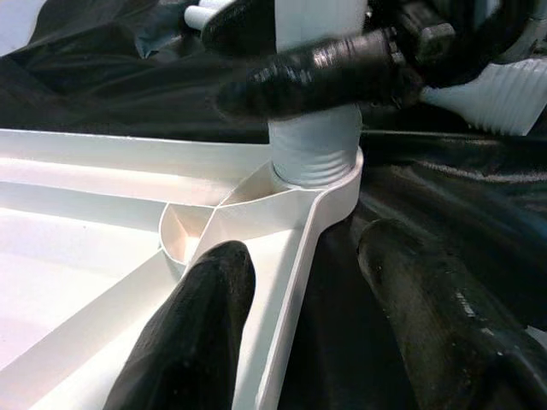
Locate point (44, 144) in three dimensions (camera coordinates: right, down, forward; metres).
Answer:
(-0.172, -0.043, 0.250)

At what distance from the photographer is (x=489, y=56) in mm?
124

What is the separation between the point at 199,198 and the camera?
0.709 ft

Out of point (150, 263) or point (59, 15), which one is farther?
point (59, 15)

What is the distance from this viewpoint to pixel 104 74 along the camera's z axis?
0.34 metres

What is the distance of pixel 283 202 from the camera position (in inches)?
7.26

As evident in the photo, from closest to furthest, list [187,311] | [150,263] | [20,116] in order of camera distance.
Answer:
1. [187,311]
2. [150,263]
3. [20,116]

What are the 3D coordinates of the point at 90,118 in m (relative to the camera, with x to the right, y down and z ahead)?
(-0.165, -0.075, 0.299)

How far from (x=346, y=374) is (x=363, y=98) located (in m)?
0.12

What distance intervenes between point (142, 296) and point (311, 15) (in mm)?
149

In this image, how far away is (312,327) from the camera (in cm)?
16.6

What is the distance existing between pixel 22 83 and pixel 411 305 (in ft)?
1.35

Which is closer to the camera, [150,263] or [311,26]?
[311,26]

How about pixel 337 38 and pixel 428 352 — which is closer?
pixel 428 352

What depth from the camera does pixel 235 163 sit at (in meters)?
0.21

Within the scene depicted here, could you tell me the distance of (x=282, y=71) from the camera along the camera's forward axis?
0.384 ft

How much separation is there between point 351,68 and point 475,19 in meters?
0.04

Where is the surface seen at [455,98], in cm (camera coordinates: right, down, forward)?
(11.9, -7.0, 23.0)

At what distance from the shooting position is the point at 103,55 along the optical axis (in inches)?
14.11

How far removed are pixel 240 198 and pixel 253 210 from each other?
1.1 cm

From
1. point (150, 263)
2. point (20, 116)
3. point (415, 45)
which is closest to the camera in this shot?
point (415, 45)

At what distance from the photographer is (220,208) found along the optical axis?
180mm

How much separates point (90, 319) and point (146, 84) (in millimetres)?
236
